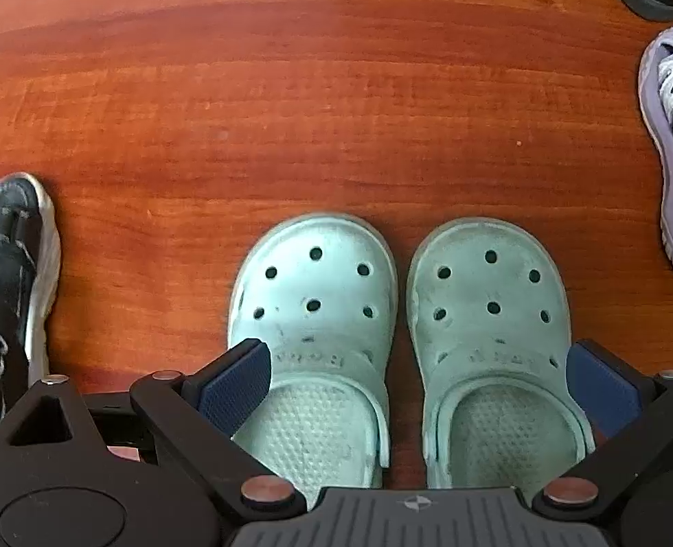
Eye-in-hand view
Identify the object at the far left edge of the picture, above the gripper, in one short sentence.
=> It is a black shoe with a whitish sole.
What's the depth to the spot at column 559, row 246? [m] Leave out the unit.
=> 0.273
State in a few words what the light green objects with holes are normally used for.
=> Wearing on the feet.
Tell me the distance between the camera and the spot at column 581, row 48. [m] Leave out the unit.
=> 0.314
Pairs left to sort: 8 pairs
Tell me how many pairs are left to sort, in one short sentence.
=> There are 8 pairs left to sort.
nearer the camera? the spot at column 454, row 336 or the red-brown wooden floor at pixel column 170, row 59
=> spot at column 454, row 336
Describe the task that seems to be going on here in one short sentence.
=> The gripper seems to be handling or arranging footwear on a wooden surface.
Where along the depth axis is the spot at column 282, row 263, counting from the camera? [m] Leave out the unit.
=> 0.240
